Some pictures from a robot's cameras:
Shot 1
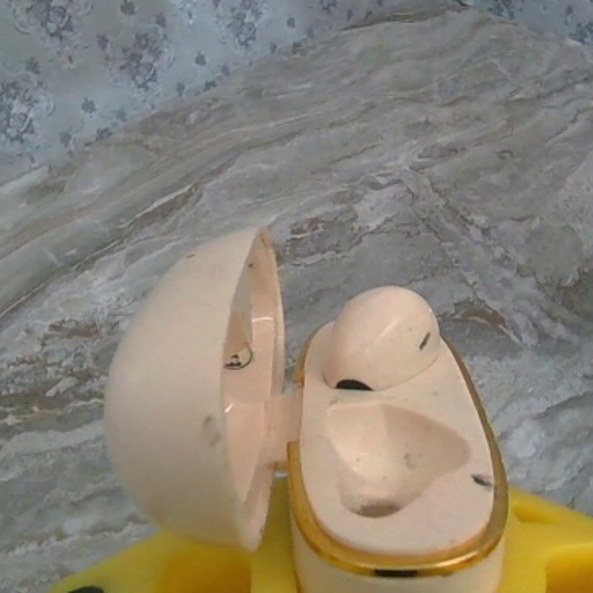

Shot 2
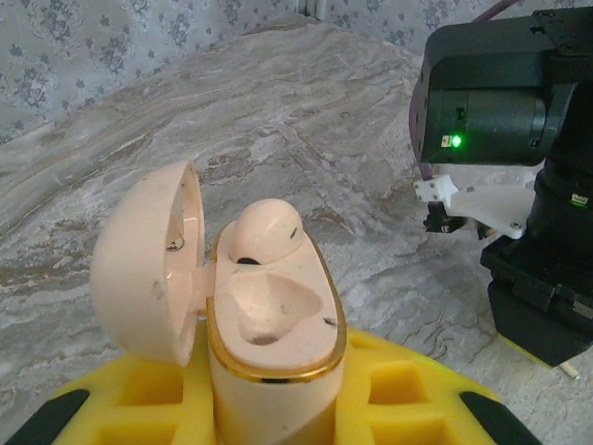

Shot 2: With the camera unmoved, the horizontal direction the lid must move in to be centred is right.
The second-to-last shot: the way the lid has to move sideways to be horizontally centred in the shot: right.
